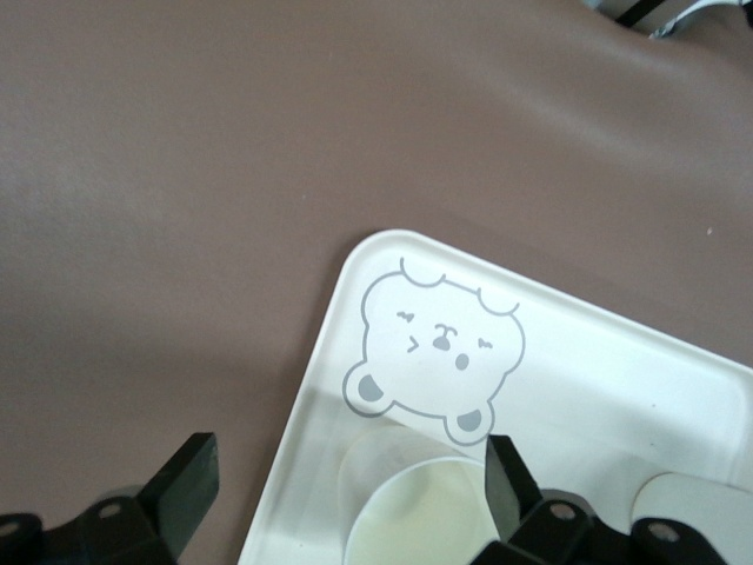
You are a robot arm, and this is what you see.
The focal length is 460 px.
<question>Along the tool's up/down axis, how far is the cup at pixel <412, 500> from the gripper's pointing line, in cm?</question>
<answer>6.2 down</answer>
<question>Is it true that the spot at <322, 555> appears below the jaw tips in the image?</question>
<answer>Yes.</answer>
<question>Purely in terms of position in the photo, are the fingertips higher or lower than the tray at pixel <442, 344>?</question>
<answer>Lower.</answer>
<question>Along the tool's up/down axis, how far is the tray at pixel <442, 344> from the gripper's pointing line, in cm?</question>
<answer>2.2 up</answer>
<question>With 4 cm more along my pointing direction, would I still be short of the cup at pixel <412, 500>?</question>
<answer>Yes.</answer>
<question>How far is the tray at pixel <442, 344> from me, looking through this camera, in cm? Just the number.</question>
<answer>26.0</answer>
